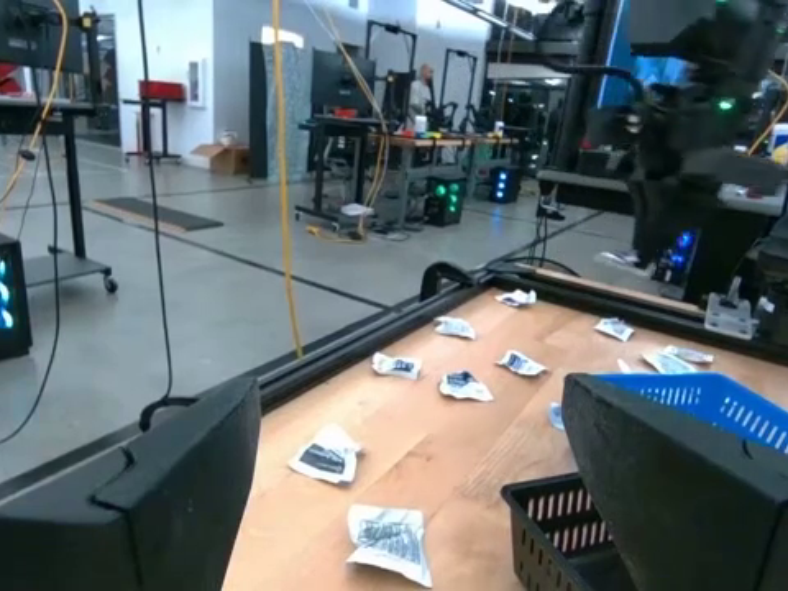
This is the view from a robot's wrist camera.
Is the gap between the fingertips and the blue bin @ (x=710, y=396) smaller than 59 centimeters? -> yes
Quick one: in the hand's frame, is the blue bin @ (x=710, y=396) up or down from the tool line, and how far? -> down by 16.6 centimeters
